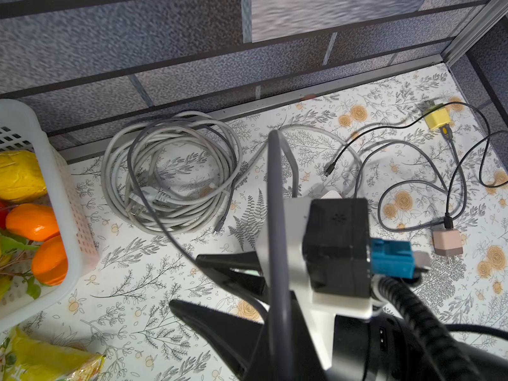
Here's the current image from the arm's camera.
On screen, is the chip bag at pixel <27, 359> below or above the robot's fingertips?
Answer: below
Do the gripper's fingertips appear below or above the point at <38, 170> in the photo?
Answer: below
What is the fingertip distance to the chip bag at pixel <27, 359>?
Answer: 40.2 centimetres
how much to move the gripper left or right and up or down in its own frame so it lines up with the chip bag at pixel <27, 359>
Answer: 32.6 centimetres to the left, 21.7 centimetres down
